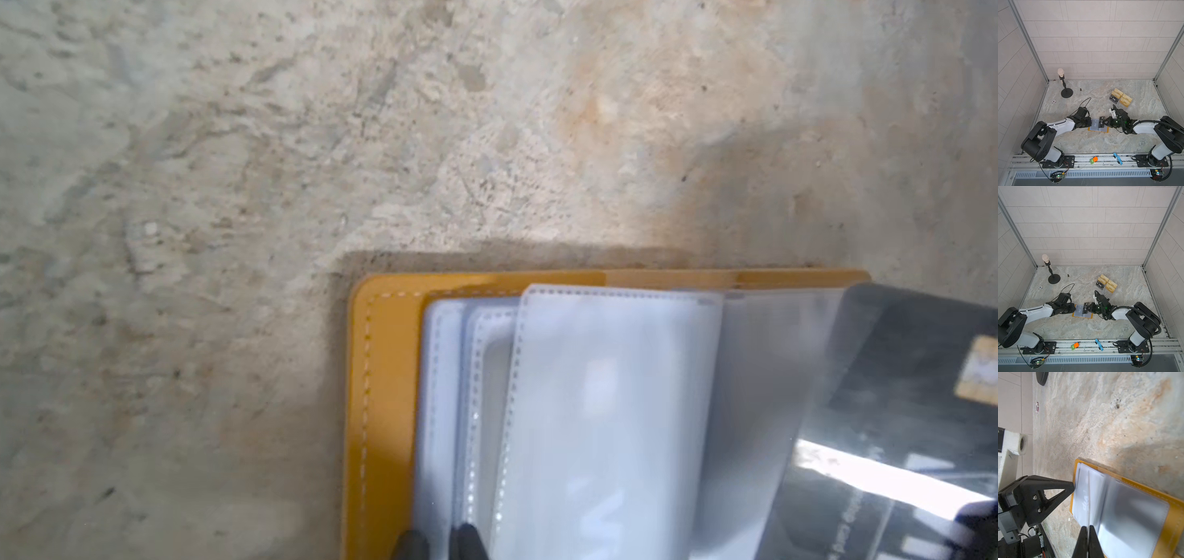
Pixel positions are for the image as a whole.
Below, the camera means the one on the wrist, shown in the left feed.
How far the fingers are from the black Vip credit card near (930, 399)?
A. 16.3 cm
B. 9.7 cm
B. 9.7 cm
